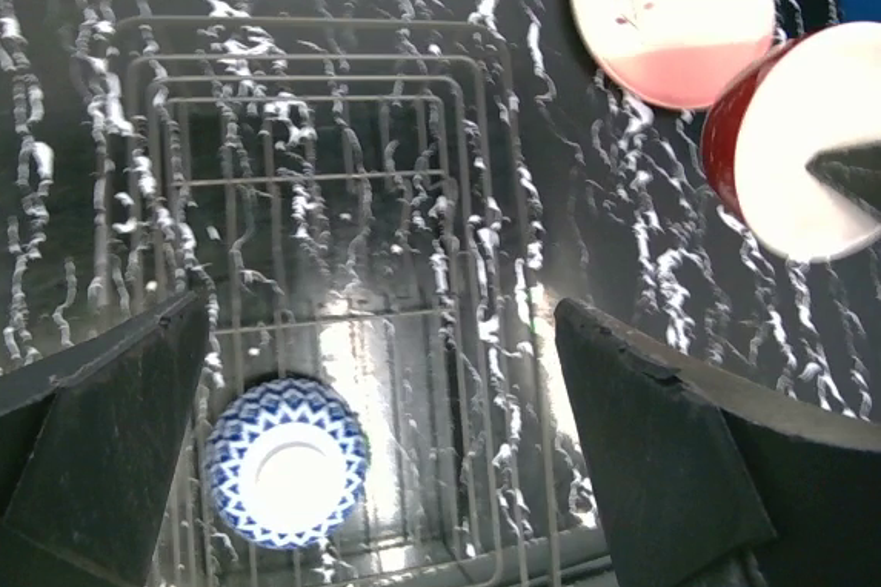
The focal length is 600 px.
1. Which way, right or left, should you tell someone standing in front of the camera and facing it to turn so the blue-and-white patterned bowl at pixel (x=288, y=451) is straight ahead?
right
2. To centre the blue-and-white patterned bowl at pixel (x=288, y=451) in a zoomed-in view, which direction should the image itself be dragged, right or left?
right
